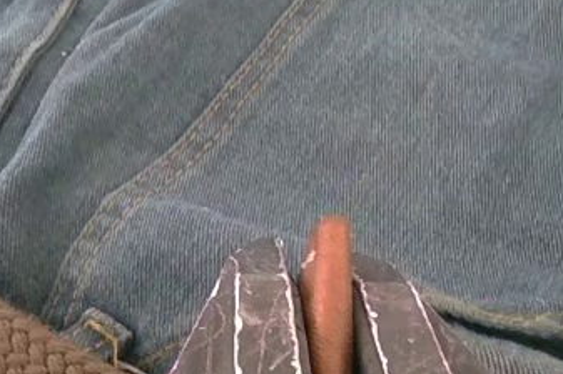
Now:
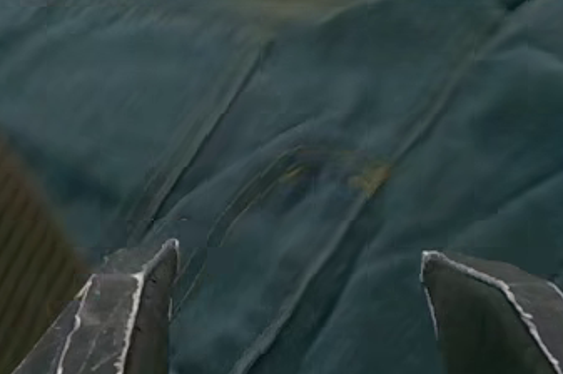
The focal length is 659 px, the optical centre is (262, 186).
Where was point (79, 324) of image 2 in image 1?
on the gripper
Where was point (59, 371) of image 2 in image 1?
on the gripper
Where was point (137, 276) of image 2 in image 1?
on the gripper
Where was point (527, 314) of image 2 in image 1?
on the gripper
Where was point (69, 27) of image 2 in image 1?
out of view
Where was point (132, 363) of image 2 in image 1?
on the gripper
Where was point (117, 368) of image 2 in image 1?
on the gripper
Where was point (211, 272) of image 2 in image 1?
out of view
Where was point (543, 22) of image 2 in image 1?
out of view
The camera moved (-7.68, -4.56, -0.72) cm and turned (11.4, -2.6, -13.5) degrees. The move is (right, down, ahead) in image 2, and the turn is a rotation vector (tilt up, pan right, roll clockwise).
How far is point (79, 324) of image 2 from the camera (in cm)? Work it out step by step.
Same point in image 1: it moves with the camera, so can't triangulate
Depth ≈ 7.2 cm
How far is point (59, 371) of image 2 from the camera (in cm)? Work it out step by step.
Same point in image 1: it moves with the camera, so can't triangulate
Depth ≈ 6.6 cm
